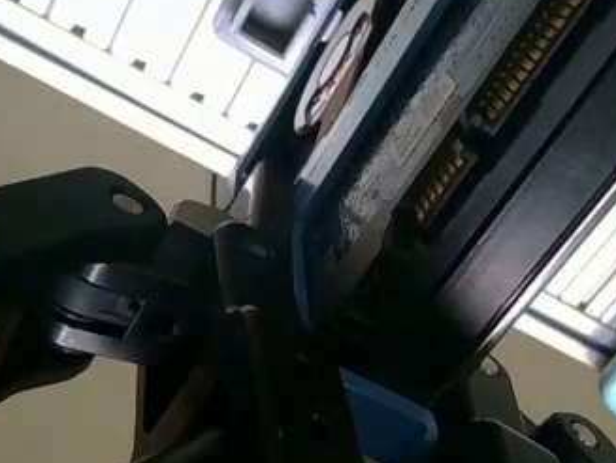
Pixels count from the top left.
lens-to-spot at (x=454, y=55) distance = 11.8 centimetres
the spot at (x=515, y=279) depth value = 10.6 centimetres
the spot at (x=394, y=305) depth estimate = 11.2 centimetres
